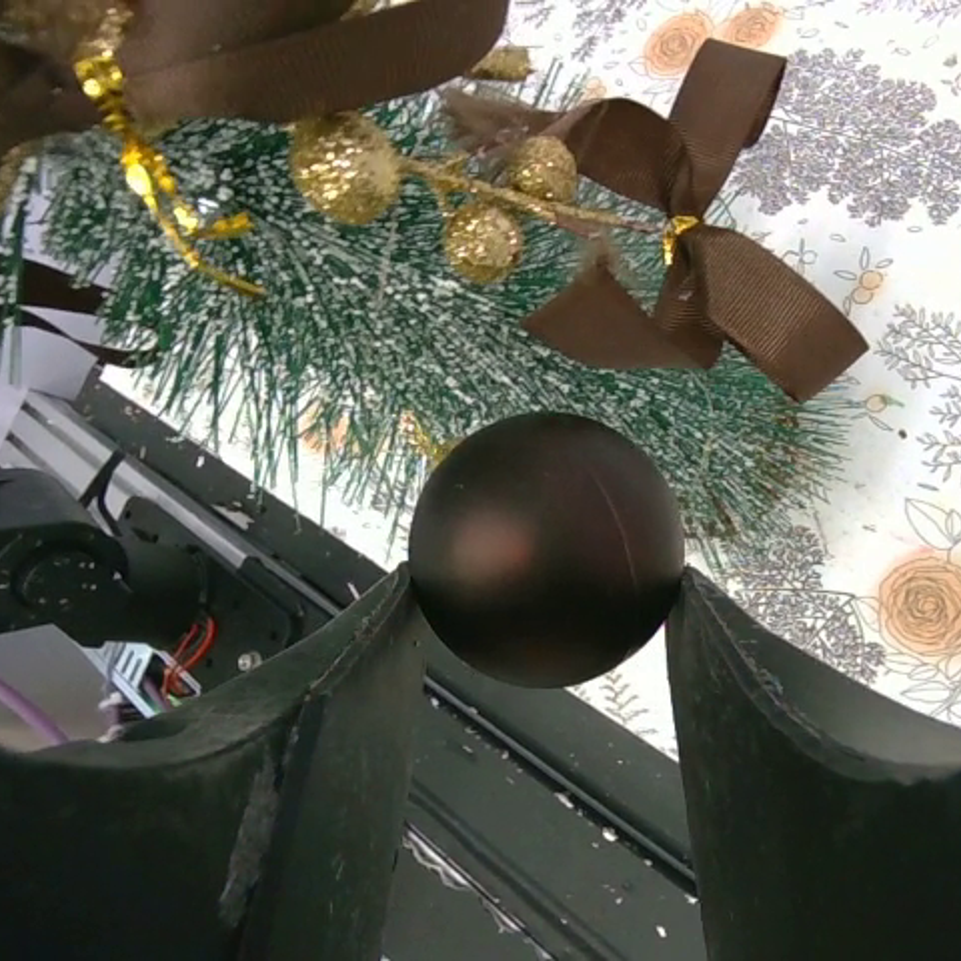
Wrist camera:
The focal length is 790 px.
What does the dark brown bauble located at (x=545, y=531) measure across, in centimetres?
I'd estimate 4.7 centimetres.

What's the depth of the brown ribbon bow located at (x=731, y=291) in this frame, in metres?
0.174 metres.

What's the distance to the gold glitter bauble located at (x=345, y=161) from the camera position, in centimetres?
Roughly 10.6 centimetres.

